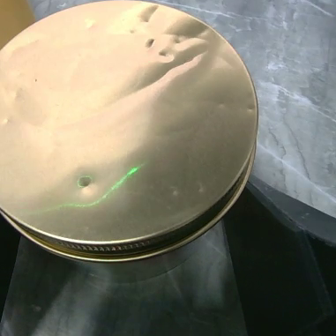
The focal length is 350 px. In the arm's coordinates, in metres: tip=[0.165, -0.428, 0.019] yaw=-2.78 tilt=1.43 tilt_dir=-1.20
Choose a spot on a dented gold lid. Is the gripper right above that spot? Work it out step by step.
Dented gold lid: at (110, 116)
Spot straight below the gripper: (126, 167)
Gap right in the image ~ 0.000 m
Gap up in the image ~ -0.013 m (as if seen from straight overhead; perspective puts the point's pixel above the landing spot)
Image right, in the arm's axes = (cos(yaw), sin(yaw)) = (cos(-2.78), sin(-2.78)) = (-0.935, -0.354)
Image up, in the arm's axes = (-sin(yaw), cos(yaw)) = (0.354, -0.935)
Move = gap right * image right + gap up * image up = 0.000 * (-0.935, -0.354) + (-0.013) * (0.354, -0.935) = (-0.005, 0.012) m
Goal = tip + move = (0.165, -0.428) + (-0.005, 0.012) = (0.160, -0.416) m
Length of the move = sqrt((-0.005)**2 + 0.012**2) = 0.013 m
Lined up (within 0.02 m)? 0.013 < 0.02, so yes
